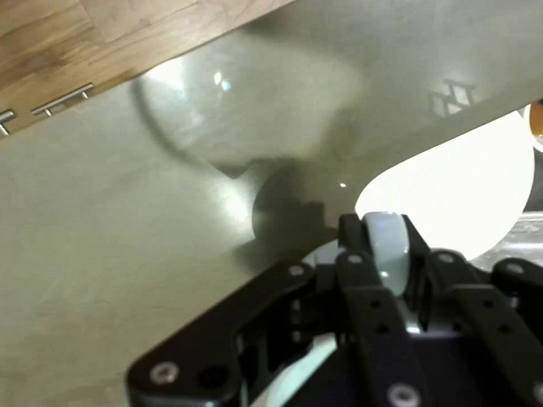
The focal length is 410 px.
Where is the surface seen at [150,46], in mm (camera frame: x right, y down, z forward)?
(-285, -376, 1016)

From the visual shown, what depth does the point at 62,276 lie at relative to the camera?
228 millimetres

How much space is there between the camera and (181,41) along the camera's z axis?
1.017m

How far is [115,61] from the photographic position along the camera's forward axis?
1.024 meters

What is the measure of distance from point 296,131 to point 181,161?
59 mm

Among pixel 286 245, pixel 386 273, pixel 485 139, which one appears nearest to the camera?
pixel 386 273

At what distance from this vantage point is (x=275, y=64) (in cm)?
19.5

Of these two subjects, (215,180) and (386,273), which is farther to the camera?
(215,180)

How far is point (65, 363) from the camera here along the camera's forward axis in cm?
24.9

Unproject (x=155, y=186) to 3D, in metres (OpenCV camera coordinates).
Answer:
(-0.058, -0.008, 0.213)

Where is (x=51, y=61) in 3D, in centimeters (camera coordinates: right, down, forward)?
(-51.2, -33.3, 101.6)

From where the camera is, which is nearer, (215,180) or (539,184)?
(215,180)

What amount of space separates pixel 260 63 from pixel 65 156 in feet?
0.336

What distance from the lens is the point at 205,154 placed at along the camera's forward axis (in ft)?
0.685

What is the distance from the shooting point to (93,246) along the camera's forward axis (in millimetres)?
223

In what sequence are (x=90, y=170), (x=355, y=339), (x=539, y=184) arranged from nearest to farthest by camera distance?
(x=355, y=339) < (x=90, y=170) < (x=539, y=184)

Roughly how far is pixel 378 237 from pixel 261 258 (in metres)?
0.102

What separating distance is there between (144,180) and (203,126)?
1.59 inches

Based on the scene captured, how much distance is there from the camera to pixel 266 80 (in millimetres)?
198

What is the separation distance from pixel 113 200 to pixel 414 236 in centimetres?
14.8

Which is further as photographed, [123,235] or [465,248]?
[465,248]

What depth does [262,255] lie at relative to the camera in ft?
0.760

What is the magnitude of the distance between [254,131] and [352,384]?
0.146 meters
